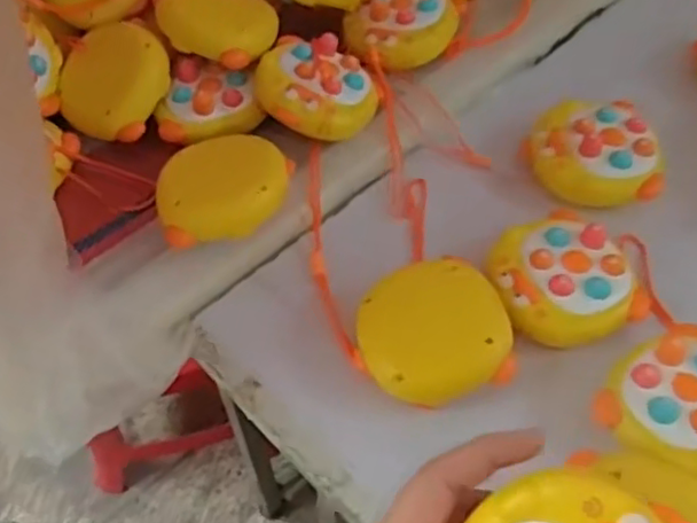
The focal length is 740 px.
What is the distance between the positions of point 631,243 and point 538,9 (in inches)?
8.96

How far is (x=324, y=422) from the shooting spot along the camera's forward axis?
0.434m

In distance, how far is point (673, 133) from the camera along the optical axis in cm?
56.7

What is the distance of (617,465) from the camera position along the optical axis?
381mm

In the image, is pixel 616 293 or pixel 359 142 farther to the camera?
pixel 359 142

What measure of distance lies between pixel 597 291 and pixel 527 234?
2.13 inches

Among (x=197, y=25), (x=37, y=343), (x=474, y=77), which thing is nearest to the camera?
(x=37, y=343)

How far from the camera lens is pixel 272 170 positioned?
1.546 feet

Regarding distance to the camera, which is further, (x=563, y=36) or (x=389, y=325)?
(x=563, y=36)

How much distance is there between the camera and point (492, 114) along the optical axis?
22.48 inches

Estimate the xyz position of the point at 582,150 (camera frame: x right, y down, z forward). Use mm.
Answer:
(158, -75, 513)

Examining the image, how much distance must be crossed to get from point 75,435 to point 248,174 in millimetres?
185

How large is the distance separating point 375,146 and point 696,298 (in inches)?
9.36

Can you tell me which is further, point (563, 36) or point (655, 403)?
point (563, 36)

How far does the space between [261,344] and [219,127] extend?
15.9cm

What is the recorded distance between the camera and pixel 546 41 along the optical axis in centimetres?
60.2

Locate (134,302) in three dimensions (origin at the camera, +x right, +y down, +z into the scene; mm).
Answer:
(-133, 25, 456)

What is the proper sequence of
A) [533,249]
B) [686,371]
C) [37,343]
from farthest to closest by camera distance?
[533,249] → [686,371] → [37,343]

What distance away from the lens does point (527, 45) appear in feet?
1.957

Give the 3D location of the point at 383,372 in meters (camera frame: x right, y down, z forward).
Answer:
(0.020, 0.064, 0.429)

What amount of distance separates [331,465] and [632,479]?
0.511ft

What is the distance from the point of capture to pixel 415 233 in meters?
0.512

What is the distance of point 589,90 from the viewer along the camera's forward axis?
1.916ft
